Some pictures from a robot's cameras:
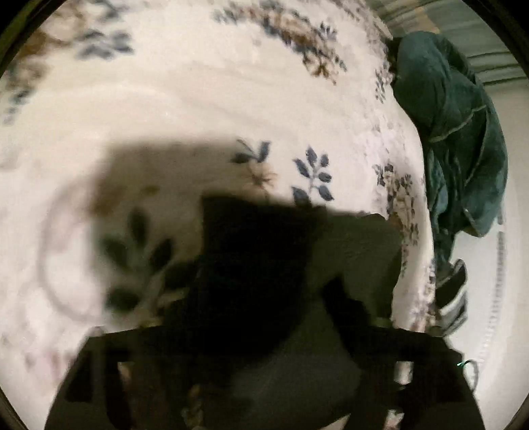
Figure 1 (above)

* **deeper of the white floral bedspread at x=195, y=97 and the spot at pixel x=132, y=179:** the white floral bedspread at x=195, y=97
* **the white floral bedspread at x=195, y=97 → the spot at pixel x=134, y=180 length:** 7.5 cm
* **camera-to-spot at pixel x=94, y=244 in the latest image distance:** 8.7 cm
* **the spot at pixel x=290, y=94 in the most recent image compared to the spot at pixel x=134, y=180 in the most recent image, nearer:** the spot at pixel x=134, y=180 in the most recent image
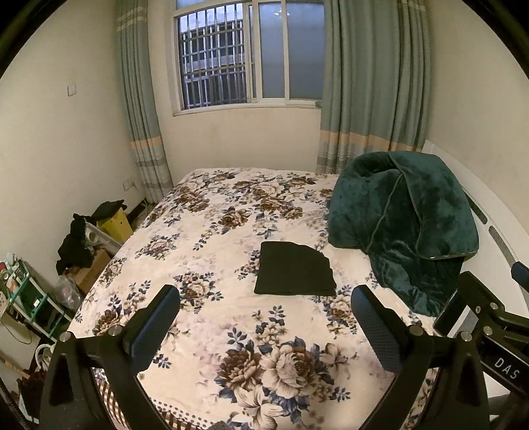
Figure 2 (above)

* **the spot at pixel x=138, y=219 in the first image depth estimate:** 10.6 cm
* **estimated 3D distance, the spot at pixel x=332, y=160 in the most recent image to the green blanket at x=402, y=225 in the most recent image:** 82.5 cm
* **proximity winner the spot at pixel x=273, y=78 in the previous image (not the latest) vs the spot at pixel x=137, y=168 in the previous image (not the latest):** the spot at pixel x=137, y=168 in the previous image (not the latest)
